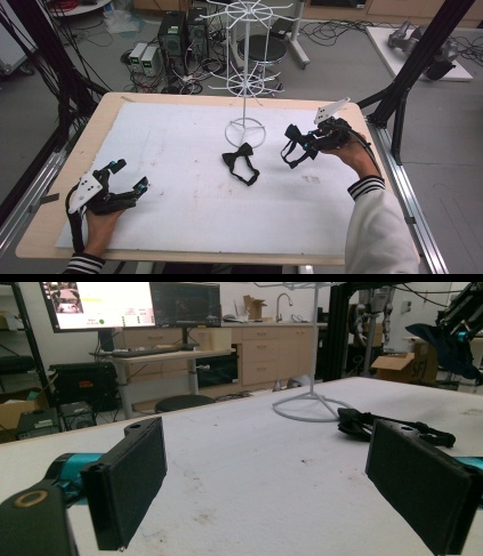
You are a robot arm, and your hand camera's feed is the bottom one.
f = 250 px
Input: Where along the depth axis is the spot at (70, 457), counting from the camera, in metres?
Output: 0.075 m
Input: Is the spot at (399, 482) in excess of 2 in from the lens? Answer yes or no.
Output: yes
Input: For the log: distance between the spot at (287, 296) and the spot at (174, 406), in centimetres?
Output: 277.3 cm
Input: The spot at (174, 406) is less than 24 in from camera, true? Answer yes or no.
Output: no
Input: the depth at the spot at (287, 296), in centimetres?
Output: 329.1 cm
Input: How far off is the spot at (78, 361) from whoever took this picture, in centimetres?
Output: 258.1 cm
